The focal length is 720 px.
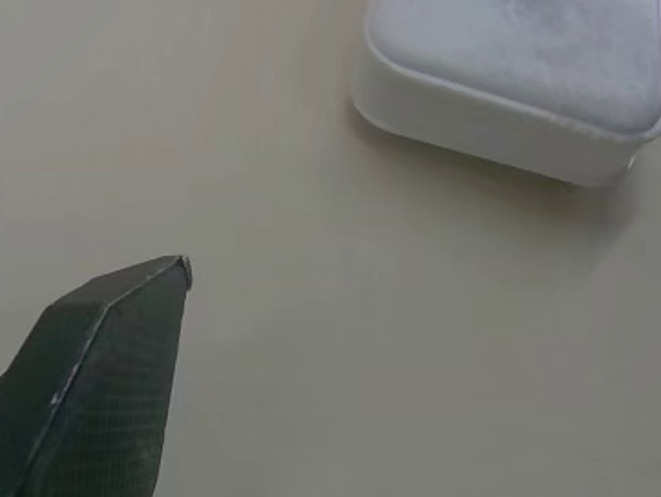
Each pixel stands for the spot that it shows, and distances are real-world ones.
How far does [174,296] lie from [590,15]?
0.168 metres

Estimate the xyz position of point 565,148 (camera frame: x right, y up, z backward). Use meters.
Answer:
(0.064, 0.027, -0.193)

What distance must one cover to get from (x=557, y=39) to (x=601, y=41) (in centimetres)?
1.4

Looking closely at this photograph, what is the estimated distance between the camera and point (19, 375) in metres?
0.067

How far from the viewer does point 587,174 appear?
199 mm

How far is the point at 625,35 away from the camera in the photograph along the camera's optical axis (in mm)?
207

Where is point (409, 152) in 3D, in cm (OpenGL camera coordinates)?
(2.4, 2.8, -21.2)

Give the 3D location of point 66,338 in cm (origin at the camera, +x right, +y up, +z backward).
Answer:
(-2.5, -0.9, -7.1)

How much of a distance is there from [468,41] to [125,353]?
0.482ft

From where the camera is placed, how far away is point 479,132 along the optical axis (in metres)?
0.196

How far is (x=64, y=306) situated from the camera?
7.6 centimetres

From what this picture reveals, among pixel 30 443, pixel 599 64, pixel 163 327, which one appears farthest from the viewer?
pixel 599 64

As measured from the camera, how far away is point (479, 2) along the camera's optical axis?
0.663 feet

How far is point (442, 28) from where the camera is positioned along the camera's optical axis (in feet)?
0.635

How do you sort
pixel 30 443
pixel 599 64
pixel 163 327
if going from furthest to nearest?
pixel 599 64
pixel 163 327
pixel 30 443

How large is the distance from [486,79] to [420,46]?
0.76 inches

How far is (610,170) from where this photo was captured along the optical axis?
7.71 inches

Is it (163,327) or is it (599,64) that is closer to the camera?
(163,327)

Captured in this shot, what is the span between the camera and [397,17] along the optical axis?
193 mm

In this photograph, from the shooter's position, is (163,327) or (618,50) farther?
(618,50)

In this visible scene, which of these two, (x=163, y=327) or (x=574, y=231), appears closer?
(x=163, y=327)

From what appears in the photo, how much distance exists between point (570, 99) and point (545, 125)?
10 millimetres

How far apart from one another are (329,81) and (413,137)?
0.115 feet
